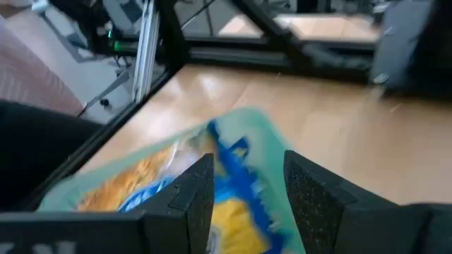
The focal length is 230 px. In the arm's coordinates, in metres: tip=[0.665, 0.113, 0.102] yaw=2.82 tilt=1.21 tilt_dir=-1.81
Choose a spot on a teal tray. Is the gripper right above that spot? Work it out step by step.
Teal tray: at (245, 122)
Where the gripper would land: (265, 248)
Gap right in the image ≈ -0.007 m
Gap up in the image ≈ 0.148 m
Image right, in the arm's axes = (cos(yaw), sin(yaw)) = (cos(2.82), sin(2.82)) = (-0.949, 0.316)
Image up, in the arm's axes = (-sin(yaw), cos(yaw)) = (-0.316, -0.949)
Move = gap right × image right + gap up × image up = -0.007 × (-0.949, 0.316) + 0.148 × (-0.316, -0.949) = (-0.040, -0.143) m
Target = tip + move = (0.665, 0.113) + (-0.040, -0.143) = (0.625, -0.030) m
Distance to move = √((-0.040)² + (-0.143)²) = 0.148 m
Lined up (within 0.02 m)? 0.148 ≥ 0.02, so no
